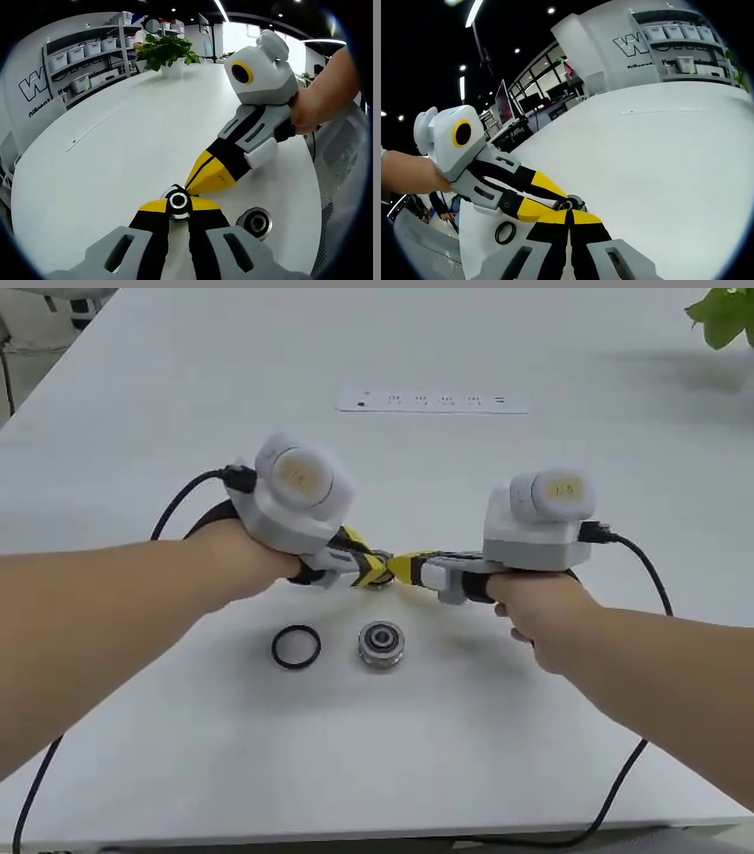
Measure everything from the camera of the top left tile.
point (206, 174) camera range:
11.1cm
the small metal wheel at (178, 201) distance from point (206, 174):
4.7cm
point (249, 172) depth estimate:
16.2cm
